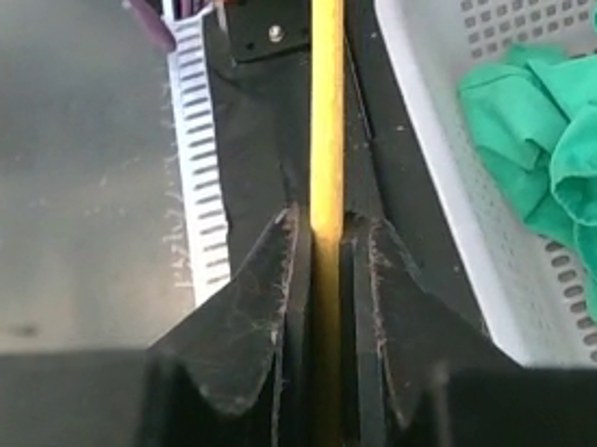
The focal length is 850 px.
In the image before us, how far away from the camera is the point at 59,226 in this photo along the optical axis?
0.59 metres

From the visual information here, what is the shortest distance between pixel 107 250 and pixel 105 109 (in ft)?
0.35

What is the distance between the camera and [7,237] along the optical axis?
0.59 meters

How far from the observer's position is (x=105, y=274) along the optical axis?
56.5cm

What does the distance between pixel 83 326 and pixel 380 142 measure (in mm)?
222

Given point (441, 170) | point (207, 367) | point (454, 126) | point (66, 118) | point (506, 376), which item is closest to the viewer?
point (506, 376)

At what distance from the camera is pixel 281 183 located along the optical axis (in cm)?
55.5

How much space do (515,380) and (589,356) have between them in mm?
457

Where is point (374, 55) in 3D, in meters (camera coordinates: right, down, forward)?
(0.053, -0.117, 0.581)

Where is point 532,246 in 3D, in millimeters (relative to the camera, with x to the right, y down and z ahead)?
(136, 13, 490)

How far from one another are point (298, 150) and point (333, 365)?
448mm

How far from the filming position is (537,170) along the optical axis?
1.541ft

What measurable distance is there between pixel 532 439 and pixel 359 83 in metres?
0.55

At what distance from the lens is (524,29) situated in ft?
1.70

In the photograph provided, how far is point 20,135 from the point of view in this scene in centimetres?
62.2

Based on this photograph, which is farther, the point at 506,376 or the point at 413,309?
the point at 413,309

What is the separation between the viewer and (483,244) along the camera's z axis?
403mm

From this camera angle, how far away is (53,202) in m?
0.59

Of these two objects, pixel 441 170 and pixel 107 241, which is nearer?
pixel 441 170

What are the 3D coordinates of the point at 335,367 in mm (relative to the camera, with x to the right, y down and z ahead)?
(5, 19, 119)

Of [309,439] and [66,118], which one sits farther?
[66,118]

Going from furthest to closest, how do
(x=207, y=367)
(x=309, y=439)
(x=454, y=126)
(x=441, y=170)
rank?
(x=454, y=126) → (x=441, y=170) → (x=309, y=439) → (x=207, y=367)

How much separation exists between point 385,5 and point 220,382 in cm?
41.4
